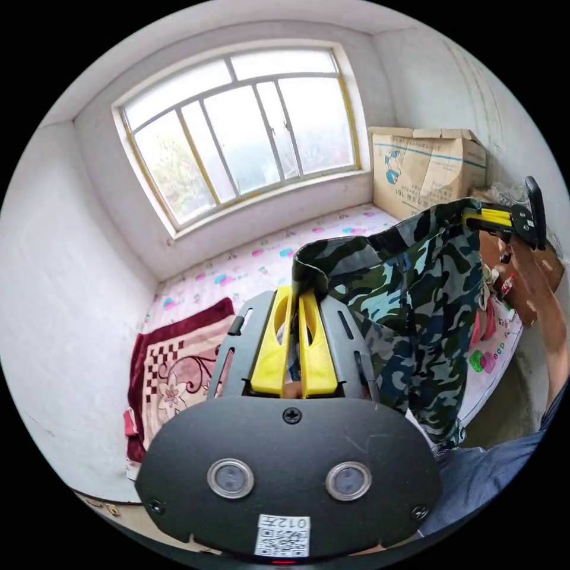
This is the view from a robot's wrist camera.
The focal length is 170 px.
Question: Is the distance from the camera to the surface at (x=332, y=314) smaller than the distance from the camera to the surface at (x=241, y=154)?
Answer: Yes

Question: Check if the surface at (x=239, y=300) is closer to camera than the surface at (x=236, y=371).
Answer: No

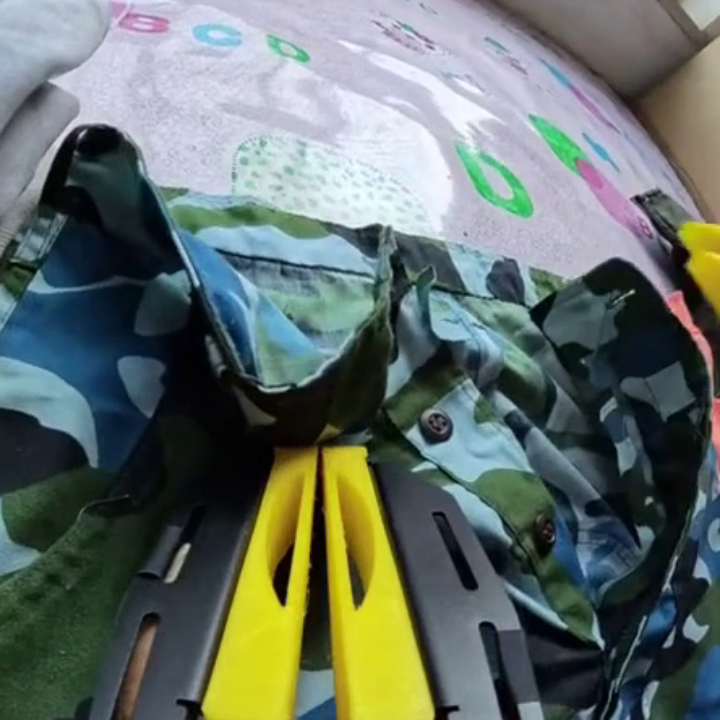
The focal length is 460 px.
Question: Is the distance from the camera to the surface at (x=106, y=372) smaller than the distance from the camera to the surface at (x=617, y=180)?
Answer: Yes

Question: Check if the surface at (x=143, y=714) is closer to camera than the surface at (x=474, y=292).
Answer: Yes

